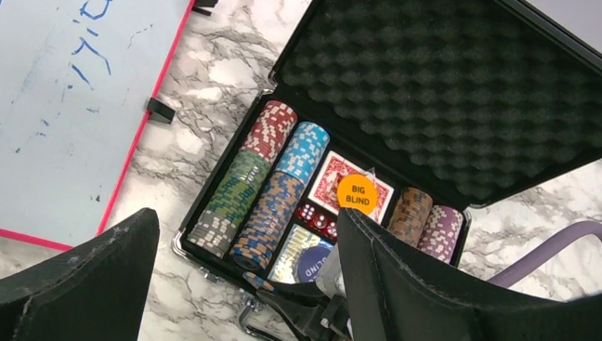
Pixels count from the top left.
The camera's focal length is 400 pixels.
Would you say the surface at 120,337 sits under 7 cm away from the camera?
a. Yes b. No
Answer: b
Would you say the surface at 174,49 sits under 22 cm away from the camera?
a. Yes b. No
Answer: b
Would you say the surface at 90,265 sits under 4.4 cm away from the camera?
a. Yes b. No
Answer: b
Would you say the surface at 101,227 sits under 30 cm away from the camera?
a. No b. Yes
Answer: a
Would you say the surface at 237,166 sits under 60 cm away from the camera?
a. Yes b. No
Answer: a
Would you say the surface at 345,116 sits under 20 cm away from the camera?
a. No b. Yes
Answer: a
